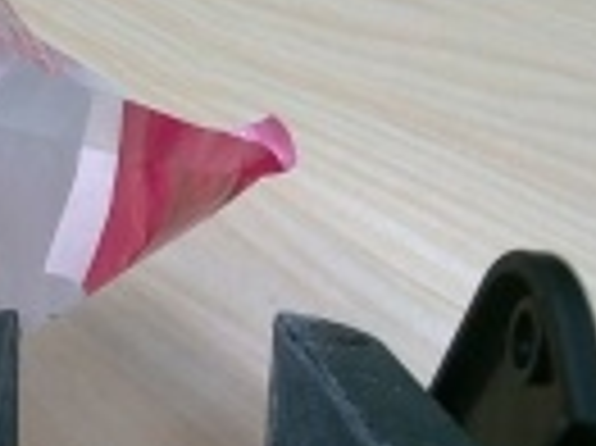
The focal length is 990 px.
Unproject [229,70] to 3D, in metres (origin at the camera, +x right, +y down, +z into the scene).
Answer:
(-0.027, -0.058, 0.390)

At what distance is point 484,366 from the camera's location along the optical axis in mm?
108

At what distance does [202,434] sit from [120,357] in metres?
0.039

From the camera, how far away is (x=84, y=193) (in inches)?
6.95

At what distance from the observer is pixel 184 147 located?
7.79 inches

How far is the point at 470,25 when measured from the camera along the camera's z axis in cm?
39.1

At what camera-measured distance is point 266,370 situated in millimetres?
299

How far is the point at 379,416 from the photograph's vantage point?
0.083m

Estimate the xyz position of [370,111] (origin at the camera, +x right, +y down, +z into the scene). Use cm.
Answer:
(2.3, -3.8, 36.7)

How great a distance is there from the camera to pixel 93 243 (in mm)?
181

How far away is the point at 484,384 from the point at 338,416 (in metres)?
0.027

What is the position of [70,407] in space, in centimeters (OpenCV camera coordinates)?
(-6.9, 5.6, 29.5)

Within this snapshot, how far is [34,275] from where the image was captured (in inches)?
6.83

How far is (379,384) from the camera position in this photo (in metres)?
0.089

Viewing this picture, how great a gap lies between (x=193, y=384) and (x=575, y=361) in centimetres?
21.3
